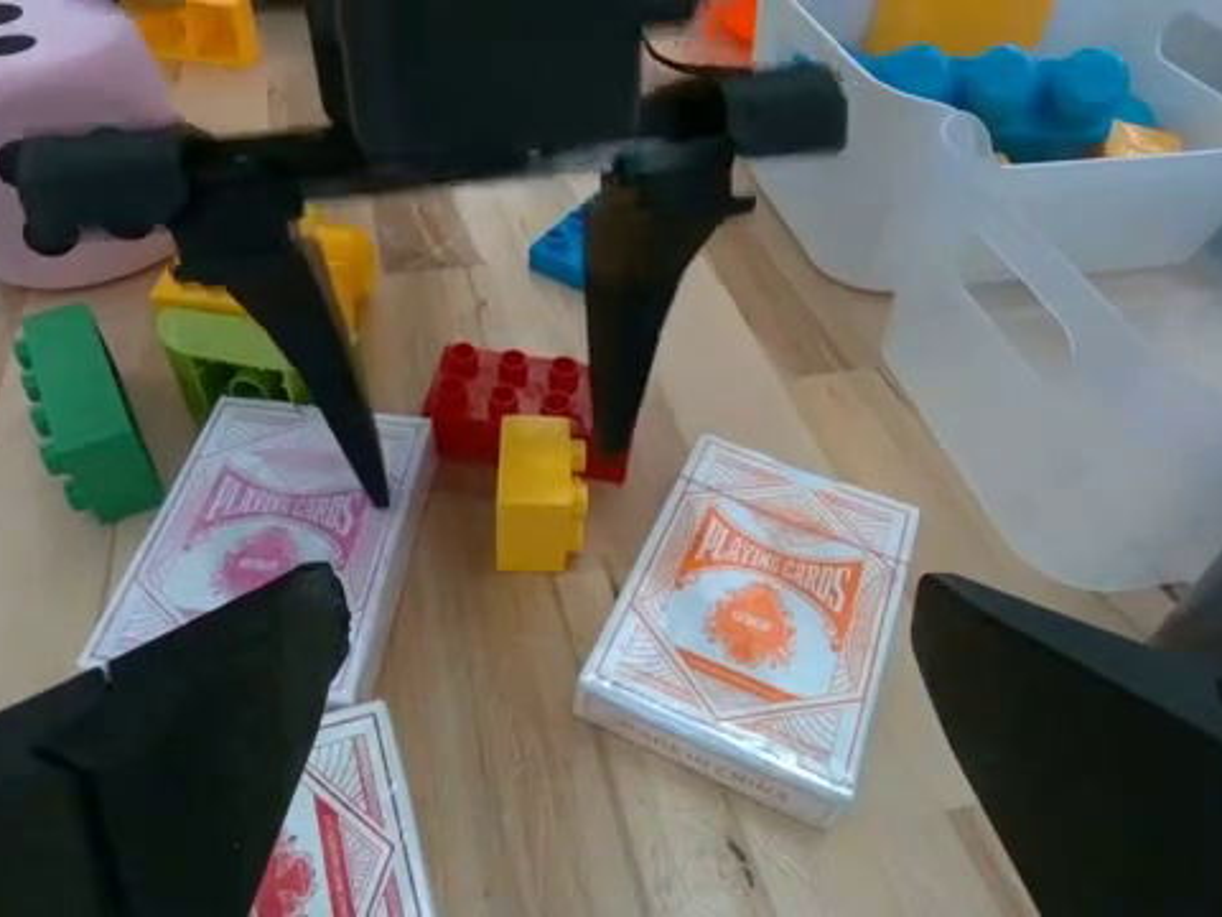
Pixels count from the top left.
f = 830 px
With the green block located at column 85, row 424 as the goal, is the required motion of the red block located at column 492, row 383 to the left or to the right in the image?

left

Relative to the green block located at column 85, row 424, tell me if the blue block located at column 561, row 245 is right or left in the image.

right

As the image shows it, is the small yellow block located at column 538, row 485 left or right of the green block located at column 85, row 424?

right

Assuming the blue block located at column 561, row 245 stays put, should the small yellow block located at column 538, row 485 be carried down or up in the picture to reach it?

up

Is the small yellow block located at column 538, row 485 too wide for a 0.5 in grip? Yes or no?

Yes

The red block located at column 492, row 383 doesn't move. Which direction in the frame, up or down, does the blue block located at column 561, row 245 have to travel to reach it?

down

